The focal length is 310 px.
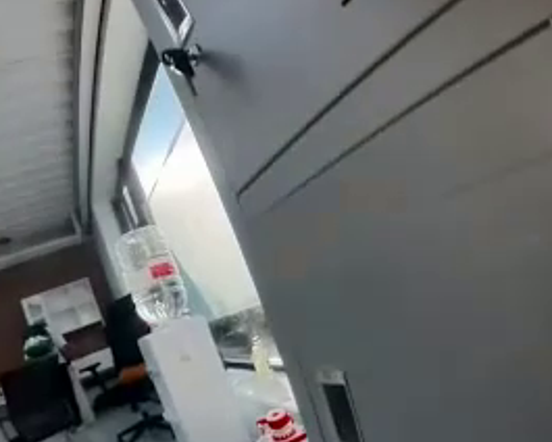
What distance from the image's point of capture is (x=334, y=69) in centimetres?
20.3

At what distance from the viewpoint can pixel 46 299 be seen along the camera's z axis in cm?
345.0

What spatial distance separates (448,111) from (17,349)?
4.747 meters

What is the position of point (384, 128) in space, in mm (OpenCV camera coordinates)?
(61, -53, 187)

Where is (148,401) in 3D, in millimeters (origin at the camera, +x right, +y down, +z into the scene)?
(-1031, 1479, 2171)

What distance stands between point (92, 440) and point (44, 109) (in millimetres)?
3117

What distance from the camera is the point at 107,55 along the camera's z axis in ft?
6.020

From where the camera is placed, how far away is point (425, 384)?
18.4cm

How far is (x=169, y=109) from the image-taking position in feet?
6.844

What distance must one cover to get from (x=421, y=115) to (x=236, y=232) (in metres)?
0.211

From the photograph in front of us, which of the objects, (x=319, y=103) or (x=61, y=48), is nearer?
(x=319, y=103)

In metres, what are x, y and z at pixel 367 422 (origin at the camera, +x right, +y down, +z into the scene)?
(0.083, 0.157, 0.226)

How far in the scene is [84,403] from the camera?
296.7cm

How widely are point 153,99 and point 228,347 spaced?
193.4 cm

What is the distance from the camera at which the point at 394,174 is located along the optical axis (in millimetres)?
187

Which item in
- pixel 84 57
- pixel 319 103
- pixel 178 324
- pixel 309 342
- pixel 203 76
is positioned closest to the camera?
pixel 319 103

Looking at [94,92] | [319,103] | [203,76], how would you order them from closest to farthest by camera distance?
[319,103] < [203,76] < [94,92]

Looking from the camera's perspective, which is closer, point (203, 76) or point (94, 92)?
point (203, 76)

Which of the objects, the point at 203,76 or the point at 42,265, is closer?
the point at 203,76

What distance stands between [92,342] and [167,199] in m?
2.694

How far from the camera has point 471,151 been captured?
152 millimetres

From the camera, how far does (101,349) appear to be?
363.6cm

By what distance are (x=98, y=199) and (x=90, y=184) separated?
35.8cm
